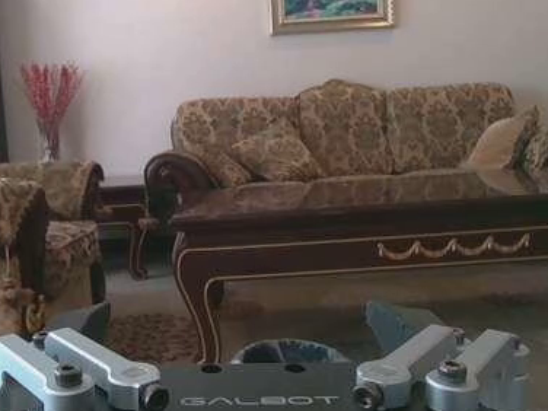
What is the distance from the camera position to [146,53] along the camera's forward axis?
3.66m

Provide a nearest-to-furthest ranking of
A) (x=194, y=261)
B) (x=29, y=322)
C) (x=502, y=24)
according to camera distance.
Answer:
(x=29, y=322)
(x=194, y=261)
(x=502, y=24)

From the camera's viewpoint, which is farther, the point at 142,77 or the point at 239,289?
the point at 142,77

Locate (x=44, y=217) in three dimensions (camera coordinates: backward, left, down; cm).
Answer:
(-158.1, 65.3, 3.6)

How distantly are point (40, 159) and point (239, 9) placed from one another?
1.64 m

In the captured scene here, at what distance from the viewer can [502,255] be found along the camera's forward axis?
5.945 ft

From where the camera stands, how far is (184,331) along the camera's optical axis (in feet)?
7.24

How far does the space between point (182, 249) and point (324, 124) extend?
6.457 feet

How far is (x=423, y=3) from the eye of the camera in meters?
3.79

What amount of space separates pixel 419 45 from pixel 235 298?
7.160 feet

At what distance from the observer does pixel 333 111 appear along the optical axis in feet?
11.54

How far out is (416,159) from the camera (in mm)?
3509

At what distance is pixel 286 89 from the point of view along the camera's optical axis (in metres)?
3.77

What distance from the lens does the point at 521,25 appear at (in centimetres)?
385.6

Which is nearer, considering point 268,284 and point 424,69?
point 268,284

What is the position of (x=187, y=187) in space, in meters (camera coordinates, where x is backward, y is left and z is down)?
(-2.867, 0.437, -0.092)

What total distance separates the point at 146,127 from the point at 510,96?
2.26 m

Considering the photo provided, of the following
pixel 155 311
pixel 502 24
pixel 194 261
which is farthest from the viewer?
pixel 502 24

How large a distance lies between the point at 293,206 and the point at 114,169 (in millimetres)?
2204

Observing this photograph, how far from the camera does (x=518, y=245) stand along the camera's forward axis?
5.953ft

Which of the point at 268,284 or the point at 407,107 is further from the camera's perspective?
the point at 407,107

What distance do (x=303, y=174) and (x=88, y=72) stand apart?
159.2 cm

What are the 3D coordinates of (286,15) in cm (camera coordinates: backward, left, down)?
(-370.5, -7.8, -123.2)
